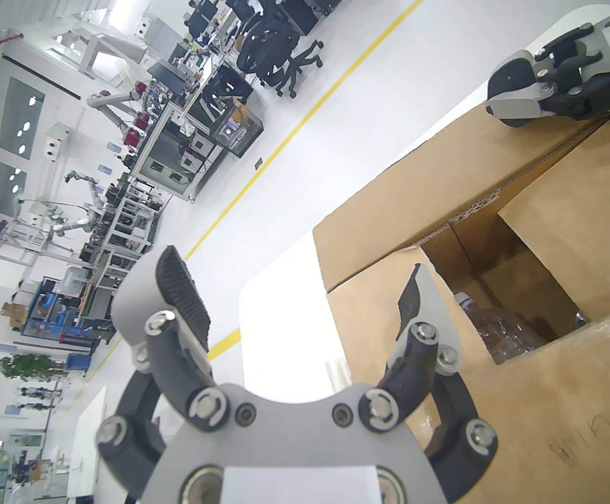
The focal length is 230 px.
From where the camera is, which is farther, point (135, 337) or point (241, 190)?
point (241, 190)

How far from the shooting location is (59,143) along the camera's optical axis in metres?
4.729

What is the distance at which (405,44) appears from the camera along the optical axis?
1.511 meters

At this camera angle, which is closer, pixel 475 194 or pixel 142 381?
pixel 142 381

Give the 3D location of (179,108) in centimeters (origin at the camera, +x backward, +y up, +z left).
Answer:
(-260.0, 172.6, 138.2)

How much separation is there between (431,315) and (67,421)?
6984mm

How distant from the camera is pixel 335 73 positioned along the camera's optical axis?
1.983m

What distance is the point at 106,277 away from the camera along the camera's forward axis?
14.199 ft

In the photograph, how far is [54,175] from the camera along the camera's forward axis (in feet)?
15.505

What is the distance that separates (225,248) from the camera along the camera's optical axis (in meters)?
2.212

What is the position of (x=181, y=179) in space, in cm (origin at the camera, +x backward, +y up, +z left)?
(-322.2, 107.3, 165.2)

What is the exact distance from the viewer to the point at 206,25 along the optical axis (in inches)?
151.74

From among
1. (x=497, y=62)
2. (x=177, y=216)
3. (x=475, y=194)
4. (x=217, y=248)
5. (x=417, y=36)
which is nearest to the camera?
(x=475, y=194)

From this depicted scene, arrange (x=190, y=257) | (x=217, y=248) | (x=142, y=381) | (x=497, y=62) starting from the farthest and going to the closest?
(x=190, y=257), (x=217, y=248), (x=497, y=62), (x=142, y=381)

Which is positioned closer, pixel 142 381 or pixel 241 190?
pixel 142 381

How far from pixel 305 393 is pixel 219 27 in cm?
548.4

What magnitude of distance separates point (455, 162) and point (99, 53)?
817.6 cm

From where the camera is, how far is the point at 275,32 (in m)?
2.060

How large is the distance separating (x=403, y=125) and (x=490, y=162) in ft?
4.377

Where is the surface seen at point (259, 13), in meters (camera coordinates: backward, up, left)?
(-2.081, 2.370, 0.364)

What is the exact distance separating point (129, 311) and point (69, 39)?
28.190 ft

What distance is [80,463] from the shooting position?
128.5 centimetres

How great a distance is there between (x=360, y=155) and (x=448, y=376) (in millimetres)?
1542
